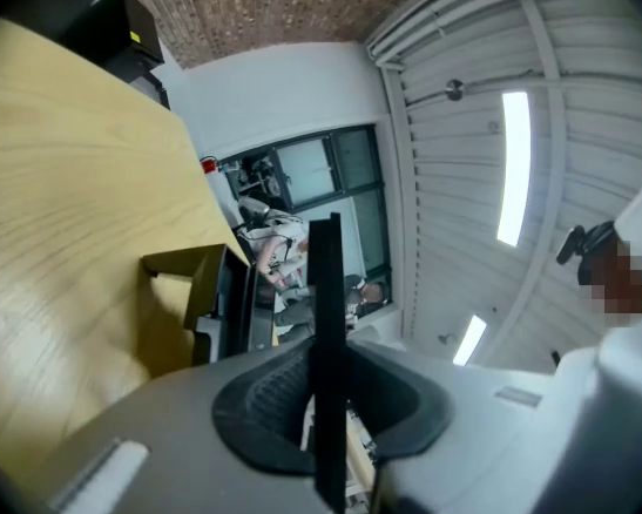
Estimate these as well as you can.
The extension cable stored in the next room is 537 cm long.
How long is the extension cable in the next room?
The extension cable is 537 cm long.
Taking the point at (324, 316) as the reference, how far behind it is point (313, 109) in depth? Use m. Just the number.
1.55
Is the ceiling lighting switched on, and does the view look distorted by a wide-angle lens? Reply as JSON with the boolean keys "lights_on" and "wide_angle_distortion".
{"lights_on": true, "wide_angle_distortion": true}
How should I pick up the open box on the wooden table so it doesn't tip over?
Grip its sides and keep it level
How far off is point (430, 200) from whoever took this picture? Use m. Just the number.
2.16
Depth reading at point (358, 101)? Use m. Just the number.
1.73
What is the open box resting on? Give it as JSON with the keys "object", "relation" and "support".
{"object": "open box", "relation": "on", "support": "wooden table"}
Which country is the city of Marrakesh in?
Morocco
